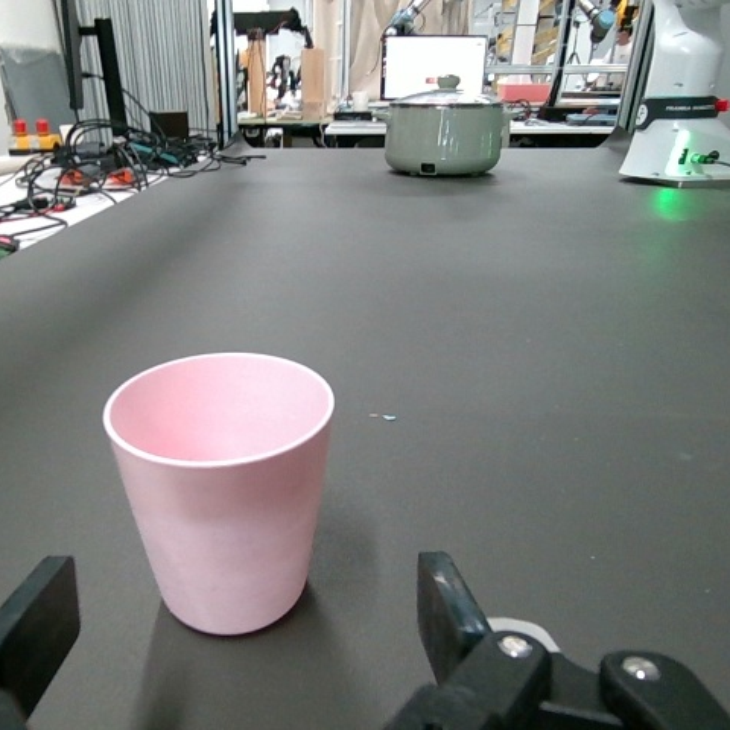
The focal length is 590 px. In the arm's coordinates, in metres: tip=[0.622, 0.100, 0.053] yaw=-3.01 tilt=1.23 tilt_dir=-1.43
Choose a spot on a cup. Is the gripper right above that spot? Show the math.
Cup: at (222, 487)
Spot straight below the gripper: (260, 707)
Offset right in the picture ≈ -0.006 m
Offset up in the picture ≈ 0.014 m
Picture right, in the arm's axes = (cos(yaw), sin(yaw)) = (cos(-3.01), sin(-3.01)) = (-0.991, -0.131)
Picture up, in the arm's axes = (-sin(yaw), cos(yaw)) = (0.131, -0.991)
Move = offset right × picture right + offset up × picture up = -0.006 × (-0.991, -0.131) + 0.014 × (0.131, -0.991) = (0.008, -0.013) m
Target = tip + move = (0.622, 0.100) + (0.008, -0.013) = (0.630, 0.087) m
Length of the move = √(0.008² + (-0.013)²) = 0.015 m
Lined up (within 0.02 m)? 0.015 < 0.02, so yes
